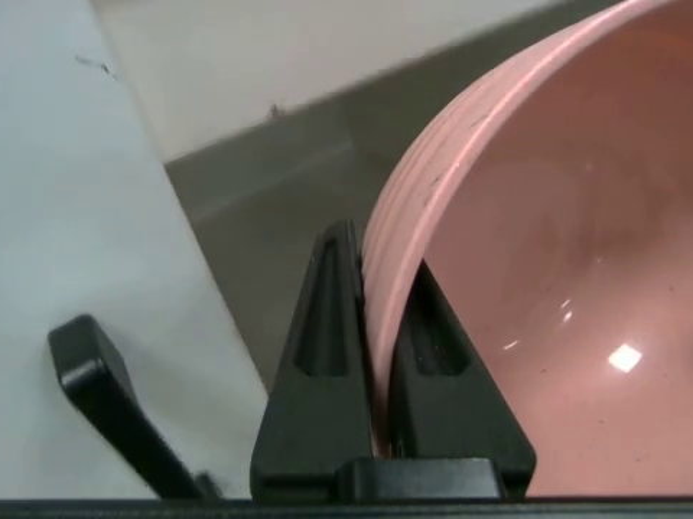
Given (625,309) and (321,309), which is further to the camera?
(625,309)

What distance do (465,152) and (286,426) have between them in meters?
0.052

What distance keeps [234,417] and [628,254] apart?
0.498ft

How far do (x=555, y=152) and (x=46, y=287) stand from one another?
14.7cm

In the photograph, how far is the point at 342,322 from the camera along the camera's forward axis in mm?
84

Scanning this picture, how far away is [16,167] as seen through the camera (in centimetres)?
10.5

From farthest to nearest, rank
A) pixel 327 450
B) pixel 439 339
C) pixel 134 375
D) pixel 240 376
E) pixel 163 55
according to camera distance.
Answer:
pixel 240 376, pixel 134 375, pixel 163 55, pixel 439 339, pixel 327 450

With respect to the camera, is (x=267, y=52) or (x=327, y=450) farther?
(x=267, y=52)

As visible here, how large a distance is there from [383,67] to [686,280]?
12.5cm

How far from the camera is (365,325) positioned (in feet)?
0.289

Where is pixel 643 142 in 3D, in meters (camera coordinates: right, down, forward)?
(0.088, -0.035, 0.144)

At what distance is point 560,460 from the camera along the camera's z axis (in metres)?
0.157

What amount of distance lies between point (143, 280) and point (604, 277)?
0.152 metres

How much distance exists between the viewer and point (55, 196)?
0.112m

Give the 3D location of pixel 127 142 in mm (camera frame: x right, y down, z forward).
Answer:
(-55, -30, 117)

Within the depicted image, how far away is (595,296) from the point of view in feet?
0.552

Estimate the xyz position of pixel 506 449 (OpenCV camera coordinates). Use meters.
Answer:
(0.022, 0.026, 0.065)

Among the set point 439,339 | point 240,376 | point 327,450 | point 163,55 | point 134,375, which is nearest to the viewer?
point 327,450

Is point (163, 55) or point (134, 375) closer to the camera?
point (163, 55)

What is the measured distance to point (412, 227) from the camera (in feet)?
0.270

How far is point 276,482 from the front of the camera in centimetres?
6.0

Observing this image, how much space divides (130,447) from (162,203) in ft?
0.221

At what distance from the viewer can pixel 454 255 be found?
144mm
